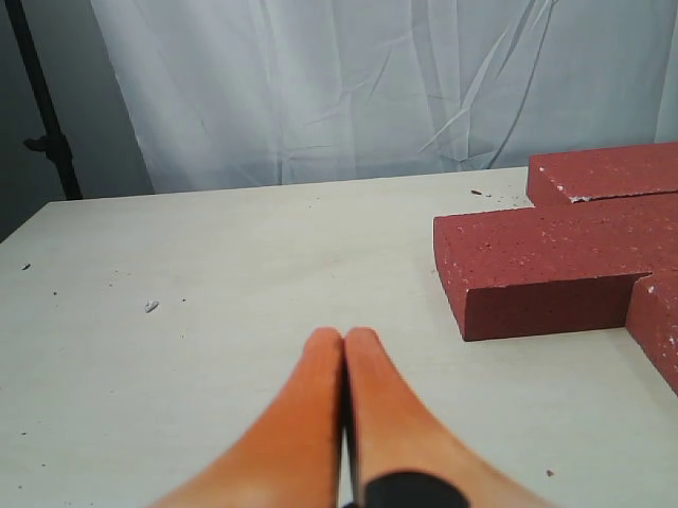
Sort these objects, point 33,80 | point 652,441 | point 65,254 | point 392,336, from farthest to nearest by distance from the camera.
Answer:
point 33,80
point 65,254
point 392,336
point 652,441

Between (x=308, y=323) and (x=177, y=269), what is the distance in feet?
0.562

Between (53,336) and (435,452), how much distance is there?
1.519 feet

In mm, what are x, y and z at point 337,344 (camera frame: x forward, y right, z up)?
(106, 0, -23)

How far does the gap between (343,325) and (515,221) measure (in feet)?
0.576

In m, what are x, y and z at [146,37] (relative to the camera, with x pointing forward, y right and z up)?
(0.650, -0.236, 0.239)

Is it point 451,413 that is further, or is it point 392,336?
point 392,336

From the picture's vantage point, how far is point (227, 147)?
0.718 m

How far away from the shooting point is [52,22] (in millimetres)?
660

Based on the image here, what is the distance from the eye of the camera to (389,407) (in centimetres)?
8.2

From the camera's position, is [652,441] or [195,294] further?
[195,294]

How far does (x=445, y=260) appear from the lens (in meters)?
0.446

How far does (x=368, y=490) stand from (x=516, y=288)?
34.1 centimetres

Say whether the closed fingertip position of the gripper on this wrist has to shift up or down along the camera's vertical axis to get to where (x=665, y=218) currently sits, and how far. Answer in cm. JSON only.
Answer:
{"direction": "up", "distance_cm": 4.2}

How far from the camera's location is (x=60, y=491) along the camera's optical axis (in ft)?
1.028

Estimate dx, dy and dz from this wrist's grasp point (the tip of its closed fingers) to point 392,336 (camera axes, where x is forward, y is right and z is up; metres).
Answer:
(0.291, 0.042, -0.051)

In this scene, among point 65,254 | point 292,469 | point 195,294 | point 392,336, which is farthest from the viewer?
point 65,254

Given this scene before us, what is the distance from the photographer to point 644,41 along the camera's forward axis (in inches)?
25.40

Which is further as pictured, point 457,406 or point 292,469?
point 457,406

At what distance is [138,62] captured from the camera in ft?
2.190

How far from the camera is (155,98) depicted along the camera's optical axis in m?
0.691

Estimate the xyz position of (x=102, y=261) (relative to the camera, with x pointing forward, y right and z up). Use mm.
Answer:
(554, -248, -33)

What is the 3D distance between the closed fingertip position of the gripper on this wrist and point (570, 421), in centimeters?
26.6

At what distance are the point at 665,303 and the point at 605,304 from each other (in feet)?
0.149

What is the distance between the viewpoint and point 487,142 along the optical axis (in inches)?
27.90

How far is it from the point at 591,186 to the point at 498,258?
16.9cm

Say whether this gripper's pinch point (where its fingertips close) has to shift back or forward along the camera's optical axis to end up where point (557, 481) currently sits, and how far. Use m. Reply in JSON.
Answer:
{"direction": "forward", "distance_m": 0.172}
